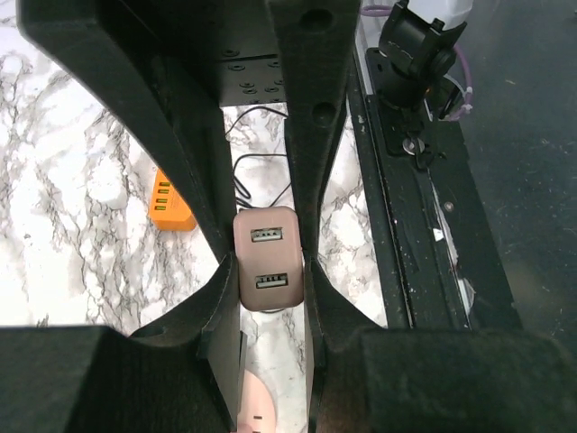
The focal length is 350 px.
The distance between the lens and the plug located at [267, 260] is 137 millimetres.
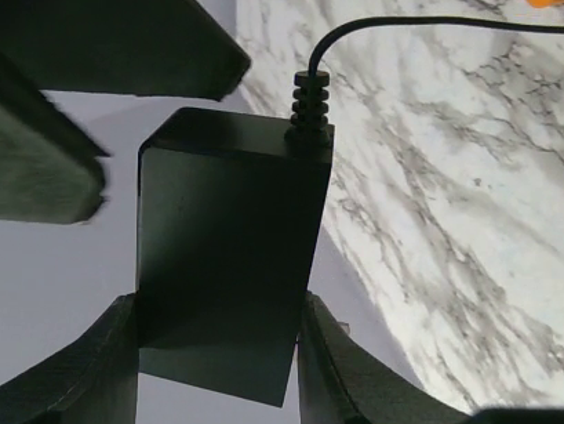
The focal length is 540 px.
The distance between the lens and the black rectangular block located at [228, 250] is 127 millimetres.
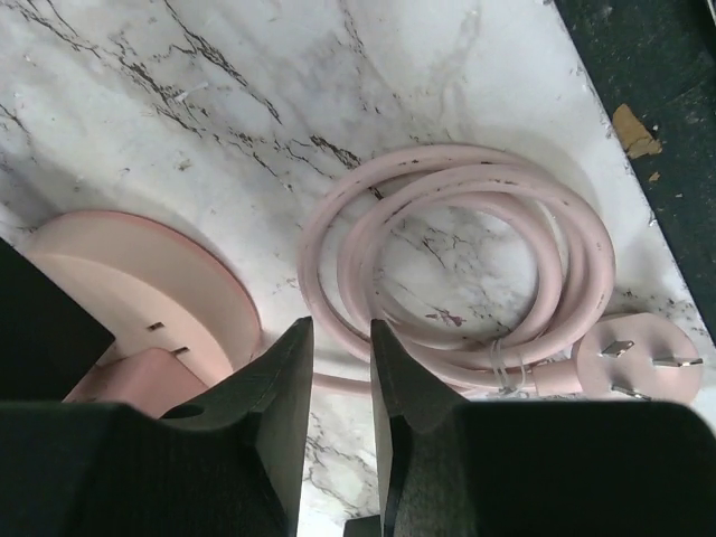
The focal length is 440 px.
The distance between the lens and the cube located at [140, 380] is 147 millimetres.
